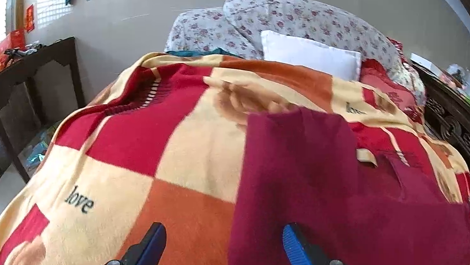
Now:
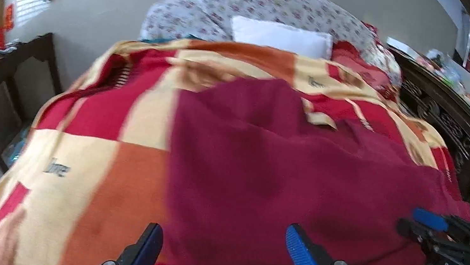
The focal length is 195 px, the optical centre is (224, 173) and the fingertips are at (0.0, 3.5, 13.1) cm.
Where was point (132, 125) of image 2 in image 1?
[168, 158]
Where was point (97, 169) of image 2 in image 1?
[128, 208]
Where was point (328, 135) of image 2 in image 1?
[370, 174]
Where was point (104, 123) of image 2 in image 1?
[135, 151]
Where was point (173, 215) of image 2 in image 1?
out of view
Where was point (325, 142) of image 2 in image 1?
[369, 185]
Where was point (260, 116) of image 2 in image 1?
[316, 161]
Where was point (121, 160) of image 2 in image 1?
[156, 200]
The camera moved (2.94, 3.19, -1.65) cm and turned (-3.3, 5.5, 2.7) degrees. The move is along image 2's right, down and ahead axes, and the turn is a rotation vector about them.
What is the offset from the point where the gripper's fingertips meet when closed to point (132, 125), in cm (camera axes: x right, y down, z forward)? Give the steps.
Same point in image 1: (168, 158)
Lens distortion: too large to triangulate
Depth: about 19.7 cm
Right of the camera: about -10.4 cm
Down from the camera: about -5.3 cm
From the fingertips = (right, down, depth) - fingertips = (-10.4, -5.3, 19.7) - (0.0, 3.5, 13.1) = (-10.4, -8.8, 6.6) cm
Between the fingers? no
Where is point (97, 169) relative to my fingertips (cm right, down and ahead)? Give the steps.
Same point in image 1: (128, 208)
Lens distortion: too large to triangulate
Depth: about 17.1 cm
Right of the camera: about -13.2 cm
Down from the camera: about -0.4 cm
From the fingertips = (right, down, depth) - fingertips = (-13.2, -0.4, 17.1) - (0.0, 3.5, 13.1) = (-13.2, -3.9, 4.0) cm
Between the fingers? no
